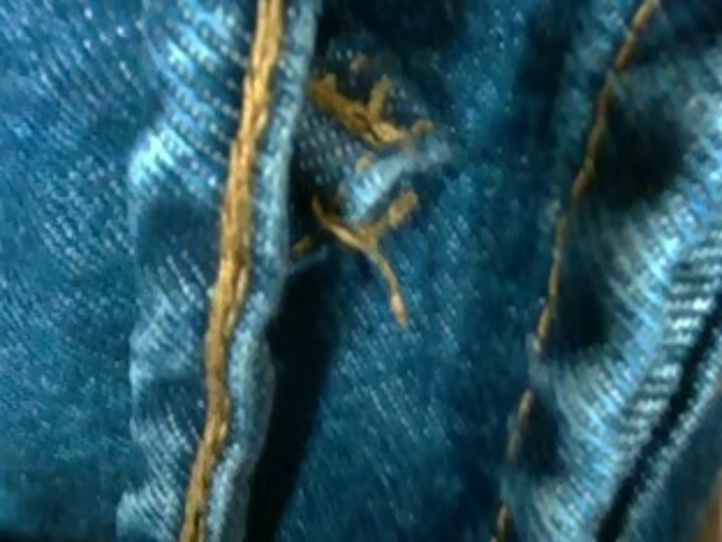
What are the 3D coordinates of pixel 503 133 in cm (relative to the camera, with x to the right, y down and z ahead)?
(1.6, -1.6, 8.6)

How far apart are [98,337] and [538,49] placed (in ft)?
0.206

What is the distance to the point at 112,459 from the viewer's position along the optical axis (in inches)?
3.70

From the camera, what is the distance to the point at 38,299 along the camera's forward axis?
94 millimetres

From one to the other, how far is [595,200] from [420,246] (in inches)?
0.81

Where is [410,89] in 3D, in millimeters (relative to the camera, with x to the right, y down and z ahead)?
(6, -20, 85)

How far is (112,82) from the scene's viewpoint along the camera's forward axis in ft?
0.298

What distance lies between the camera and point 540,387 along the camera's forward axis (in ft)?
0.291

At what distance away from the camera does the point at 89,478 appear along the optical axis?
0.309ft

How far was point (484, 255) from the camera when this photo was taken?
0.292ft

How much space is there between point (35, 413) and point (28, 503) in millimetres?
12

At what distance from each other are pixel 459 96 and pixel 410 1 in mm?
12

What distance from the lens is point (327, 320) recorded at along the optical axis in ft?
0.298

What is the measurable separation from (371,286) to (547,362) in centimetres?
2.3

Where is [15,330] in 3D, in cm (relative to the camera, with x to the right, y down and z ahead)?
(-4.4, 0.7, 9.4)

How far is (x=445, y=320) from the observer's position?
0.297ft

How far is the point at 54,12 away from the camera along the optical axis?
0.091 m
